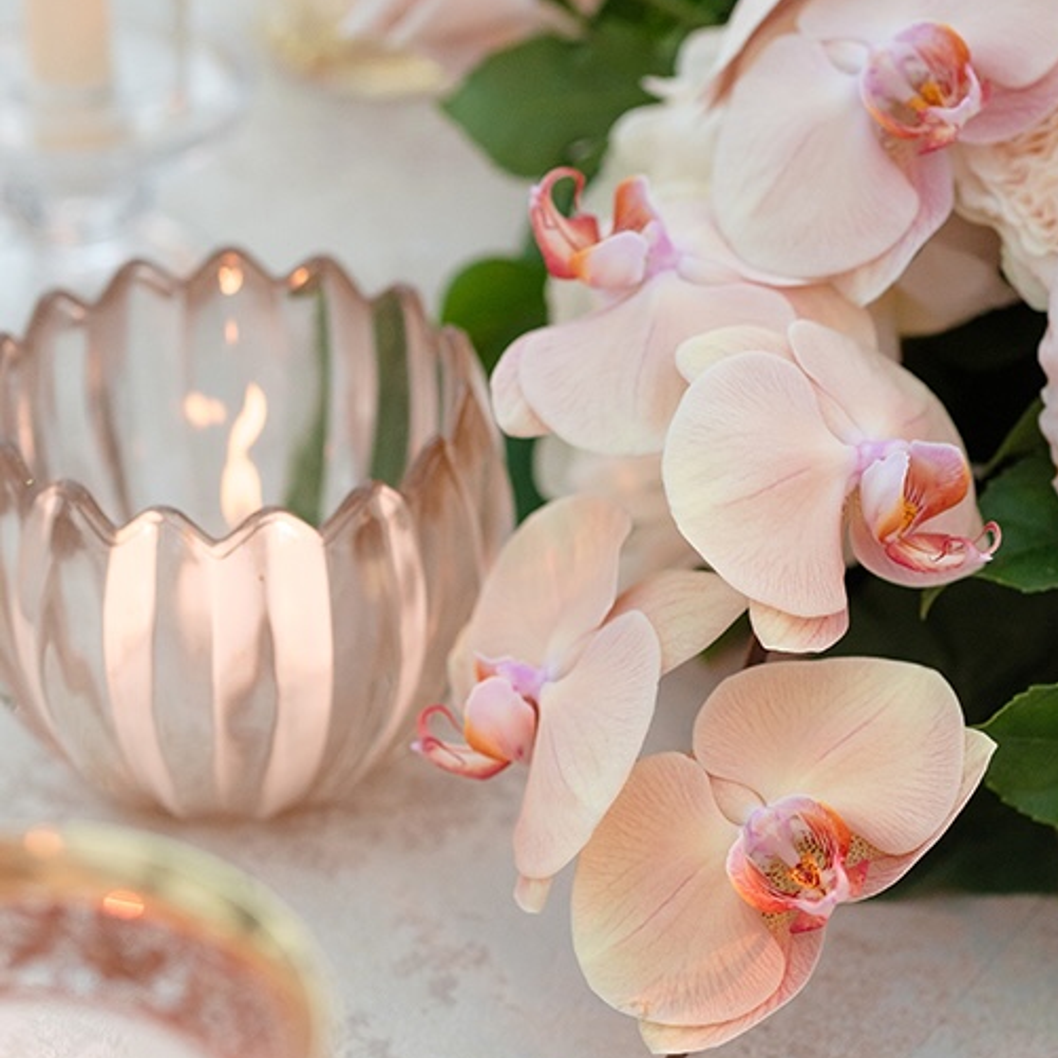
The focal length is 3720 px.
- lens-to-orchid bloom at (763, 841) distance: 61.9 cm
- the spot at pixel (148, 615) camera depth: 69.5 cm
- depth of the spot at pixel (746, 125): 69.5 cm
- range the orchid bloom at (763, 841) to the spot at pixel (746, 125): 15.0 cm
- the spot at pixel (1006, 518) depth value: 68.3 cm
